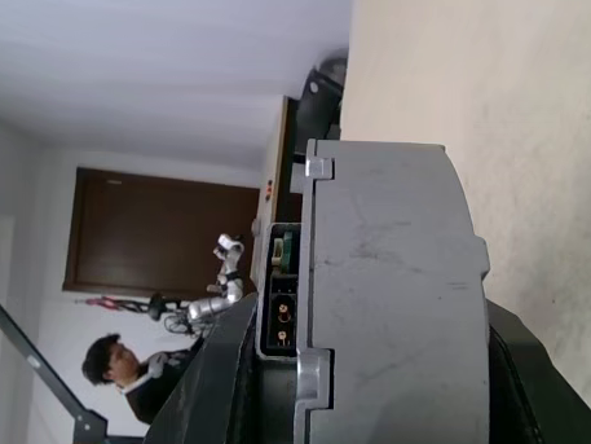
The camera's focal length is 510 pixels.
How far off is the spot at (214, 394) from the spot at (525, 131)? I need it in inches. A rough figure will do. 8
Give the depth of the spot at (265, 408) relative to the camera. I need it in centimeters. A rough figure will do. 8
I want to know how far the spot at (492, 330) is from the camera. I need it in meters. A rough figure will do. 0.08
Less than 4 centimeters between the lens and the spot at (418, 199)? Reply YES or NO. NO
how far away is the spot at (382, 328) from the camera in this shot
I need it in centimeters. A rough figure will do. 7
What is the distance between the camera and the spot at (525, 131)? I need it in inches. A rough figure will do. 9
